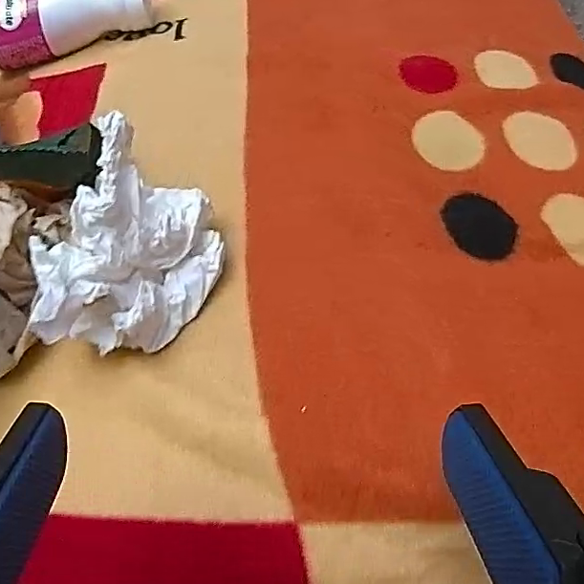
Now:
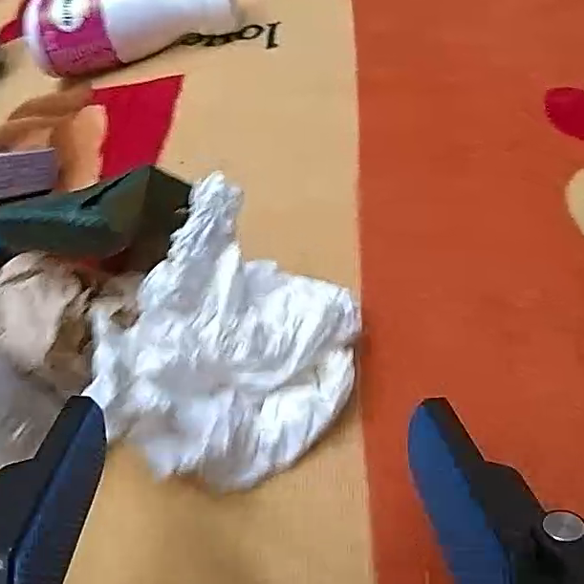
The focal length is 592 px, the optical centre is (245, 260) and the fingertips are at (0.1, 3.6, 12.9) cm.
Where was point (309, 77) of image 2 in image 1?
[209, 60]
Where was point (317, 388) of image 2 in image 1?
[204, 255]
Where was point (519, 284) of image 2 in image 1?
[371, 198]
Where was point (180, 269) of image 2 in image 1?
[107, 192]
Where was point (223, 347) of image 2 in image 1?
[143, 244]
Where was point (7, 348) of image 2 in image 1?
out of view
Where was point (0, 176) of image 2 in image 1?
out of view
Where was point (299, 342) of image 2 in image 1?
[191, 227]
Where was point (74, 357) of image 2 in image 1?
[23, 262]
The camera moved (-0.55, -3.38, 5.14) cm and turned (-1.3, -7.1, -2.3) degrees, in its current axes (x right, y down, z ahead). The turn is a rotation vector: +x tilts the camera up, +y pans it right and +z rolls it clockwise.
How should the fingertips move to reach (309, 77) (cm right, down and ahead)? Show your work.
In image 1: (209, 60)
Lens distortion: too large to triangulate
Depth ≈ 25.0 cm
Right of the camera ≈ 2.8 cm
Down from the camera ≈ -8.0 cm
Offset = (right, down, depth) - fingertips = (2.8, -8.0, 25.0) - (0.1, 3.6, 12.9) = (2.7, -11.6, 12.1) cm
Would closing now pinch that exact spot? no
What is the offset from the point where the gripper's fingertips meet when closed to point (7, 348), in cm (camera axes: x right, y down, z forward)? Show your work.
In image 1: out of view, so can't triangulate
Depth ≈ 15.1 cm
Right of the camera ≈ -6.5 cm
Down from the camera ≈ 2.4 cm
Offset = (right, down, depth) - fingertips = (-6.5, 2.4, 15.1) - (0.1, 3.6, 12.9) = (-6.6, -1.2, 2.2) cm
Would closing now pinch that exact spot? no
